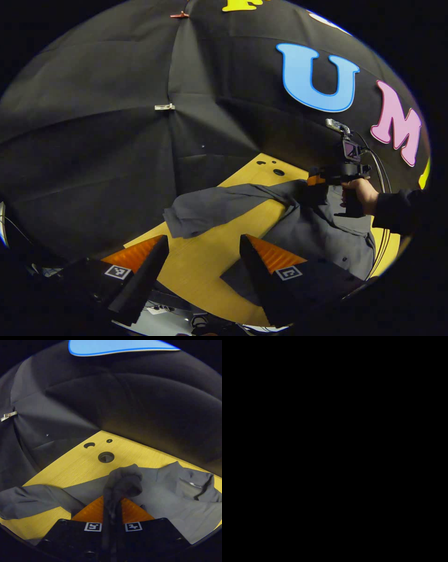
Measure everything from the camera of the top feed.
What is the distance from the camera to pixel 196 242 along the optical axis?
290 mm

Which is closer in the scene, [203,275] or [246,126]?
[203,275]

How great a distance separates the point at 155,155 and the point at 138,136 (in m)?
0.14

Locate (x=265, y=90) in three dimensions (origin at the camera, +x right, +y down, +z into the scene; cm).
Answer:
(18.6, -37.4, 54.3)

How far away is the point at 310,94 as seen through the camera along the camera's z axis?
1.422 ft

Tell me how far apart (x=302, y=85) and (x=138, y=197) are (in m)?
0.93

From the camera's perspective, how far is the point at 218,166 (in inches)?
33.50

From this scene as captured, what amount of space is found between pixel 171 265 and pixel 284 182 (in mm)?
536

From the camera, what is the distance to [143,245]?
0.11m

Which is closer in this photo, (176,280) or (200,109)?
(176,280)

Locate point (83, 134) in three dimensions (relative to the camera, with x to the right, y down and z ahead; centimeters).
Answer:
(-49.8, -14.6, 34.9)

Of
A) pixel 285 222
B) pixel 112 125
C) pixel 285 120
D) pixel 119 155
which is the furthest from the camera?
pixel 285 120

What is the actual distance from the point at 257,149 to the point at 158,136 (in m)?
0.52

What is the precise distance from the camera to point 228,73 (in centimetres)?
57.9

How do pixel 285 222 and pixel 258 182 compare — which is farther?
pixel 258 182

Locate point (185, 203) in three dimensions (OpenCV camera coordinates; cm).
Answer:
(-10.0, 10.5, 37.1)

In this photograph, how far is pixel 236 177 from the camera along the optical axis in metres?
0.61

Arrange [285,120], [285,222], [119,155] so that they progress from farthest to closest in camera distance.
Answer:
[285,120] > [119,155] > [285,222]

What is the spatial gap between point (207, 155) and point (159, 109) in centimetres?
37.8

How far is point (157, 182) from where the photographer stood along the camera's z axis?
27.54 inches

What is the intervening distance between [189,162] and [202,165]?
77 millimetres

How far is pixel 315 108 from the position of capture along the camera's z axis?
1.487 ft

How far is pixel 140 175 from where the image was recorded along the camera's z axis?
621 millimetres
